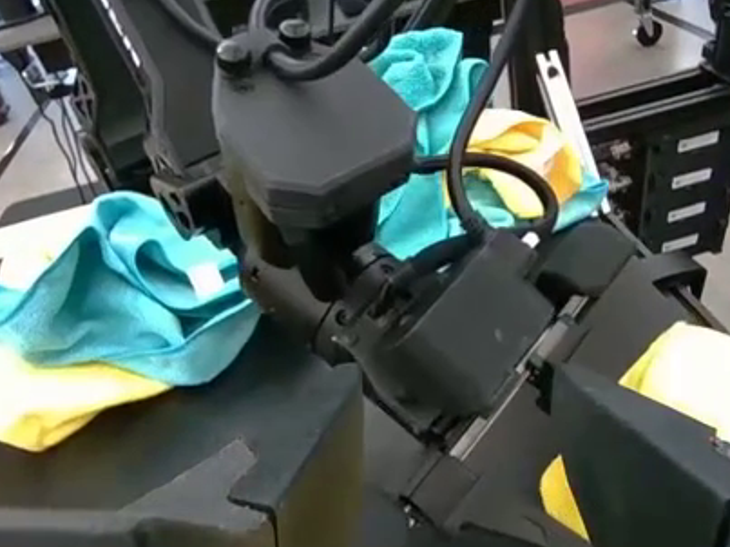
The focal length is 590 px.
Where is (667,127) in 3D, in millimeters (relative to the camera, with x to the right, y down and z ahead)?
(303, -146, 570)

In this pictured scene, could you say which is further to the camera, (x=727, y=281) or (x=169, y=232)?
(x=727, y=281)

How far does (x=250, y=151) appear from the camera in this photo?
17.9 centimetres

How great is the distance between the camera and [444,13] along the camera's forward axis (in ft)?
1.60

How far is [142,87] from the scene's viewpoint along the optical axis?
281mm

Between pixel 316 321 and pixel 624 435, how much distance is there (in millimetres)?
170

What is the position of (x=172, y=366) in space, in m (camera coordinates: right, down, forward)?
(-0.133, 0.065, 0.416)

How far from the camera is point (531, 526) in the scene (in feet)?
0.70

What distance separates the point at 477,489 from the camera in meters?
0.21

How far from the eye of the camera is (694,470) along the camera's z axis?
62 mm

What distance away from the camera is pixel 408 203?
471 millimetres

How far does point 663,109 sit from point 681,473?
594mm

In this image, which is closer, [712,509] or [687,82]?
[712,509]

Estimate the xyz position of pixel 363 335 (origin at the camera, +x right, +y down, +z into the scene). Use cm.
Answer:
(0.0, 2.2, 20.8)

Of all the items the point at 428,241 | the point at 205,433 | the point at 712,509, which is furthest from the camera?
the point at 428,241

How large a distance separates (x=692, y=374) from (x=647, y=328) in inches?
5.50

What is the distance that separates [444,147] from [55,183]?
2886 millimetres

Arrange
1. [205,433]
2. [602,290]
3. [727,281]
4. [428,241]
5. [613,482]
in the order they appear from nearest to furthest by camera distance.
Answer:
[613,482], [602,290], [205,433], [428,241], [727,281]

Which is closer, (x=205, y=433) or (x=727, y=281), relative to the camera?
(x=205, y=433)

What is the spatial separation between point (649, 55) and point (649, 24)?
0.928 feet

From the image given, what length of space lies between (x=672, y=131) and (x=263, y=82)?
519 millimetres

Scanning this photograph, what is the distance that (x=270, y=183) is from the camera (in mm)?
175

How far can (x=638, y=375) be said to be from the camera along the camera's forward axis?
0.861 ft
